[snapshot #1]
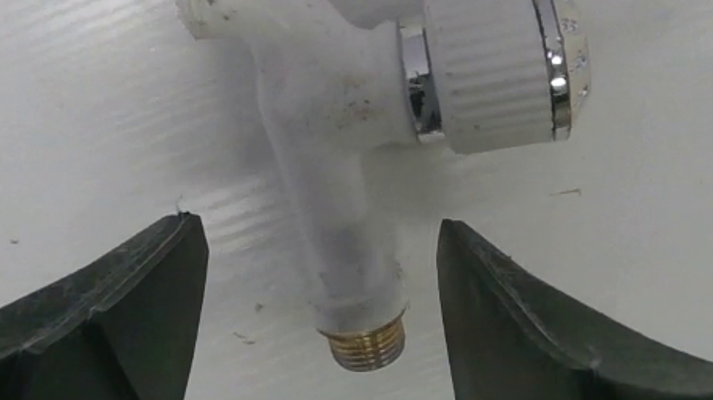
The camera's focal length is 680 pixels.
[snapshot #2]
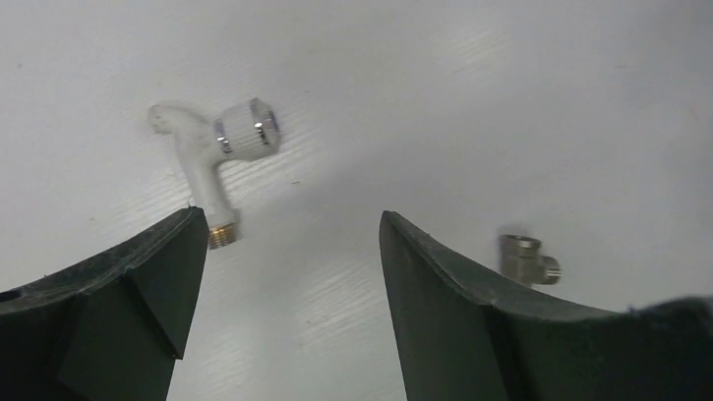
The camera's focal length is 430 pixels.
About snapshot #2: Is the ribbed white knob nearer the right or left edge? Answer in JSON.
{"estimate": "left"}

